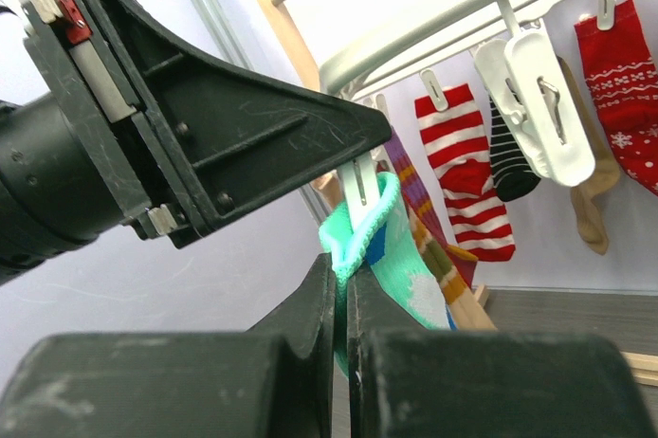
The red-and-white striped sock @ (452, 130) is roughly 6.1cm across.
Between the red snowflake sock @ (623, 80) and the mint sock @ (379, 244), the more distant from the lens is the red snowflake sock.
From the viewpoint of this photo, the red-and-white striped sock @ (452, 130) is 47.4cm away.
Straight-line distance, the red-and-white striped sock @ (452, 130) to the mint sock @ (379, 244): 36.5cm.
